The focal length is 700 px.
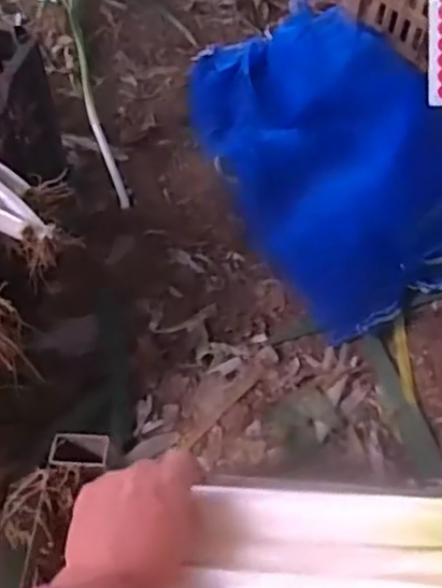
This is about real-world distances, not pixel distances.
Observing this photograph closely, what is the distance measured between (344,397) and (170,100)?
0.585 m

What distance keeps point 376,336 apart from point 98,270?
0.391 metres

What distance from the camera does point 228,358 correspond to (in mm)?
903

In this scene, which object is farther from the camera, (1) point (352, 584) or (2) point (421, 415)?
(2) point (421, 415)

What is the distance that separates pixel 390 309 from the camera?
904 millimetres

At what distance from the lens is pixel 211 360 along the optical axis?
2.961 feet

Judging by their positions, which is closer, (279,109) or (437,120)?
(437,120)

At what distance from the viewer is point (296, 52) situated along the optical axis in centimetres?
107.9

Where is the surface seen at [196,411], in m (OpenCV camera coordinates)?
(-0.031, 0.140, 0.871)

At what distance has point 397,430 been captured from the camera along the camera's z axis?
870mm

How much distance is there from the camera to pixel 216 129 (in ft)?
3.549

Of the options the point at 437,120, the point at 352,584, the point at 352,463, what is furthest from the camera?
the point at 437,120

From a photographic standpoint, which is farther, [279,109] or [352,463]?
[279,109]

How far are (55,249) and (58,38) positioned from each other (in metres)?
0.706

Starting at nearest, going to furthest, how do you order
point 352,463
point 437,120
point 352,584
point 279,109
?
point 352,584
point 352,463
point 437,120
point 279,109

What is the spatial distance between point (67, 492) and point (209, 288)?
49.5 cm

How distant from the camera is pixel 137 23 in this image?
4.167ft

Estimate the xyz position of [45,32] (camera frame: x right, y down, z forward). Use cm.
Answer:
(-32.0, -47.7, 122.8)

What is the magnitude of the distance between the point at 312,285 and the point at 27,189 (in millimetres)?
412

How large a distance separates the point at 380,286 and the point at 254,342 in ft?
0.592

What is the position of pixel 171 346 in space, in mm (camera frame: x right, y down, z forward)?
(-66, 67, 933)

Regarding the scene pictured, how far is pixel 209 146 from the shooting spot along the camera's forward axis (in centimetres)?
108.4

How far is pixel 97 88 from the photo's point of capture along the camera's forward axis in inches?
45.81
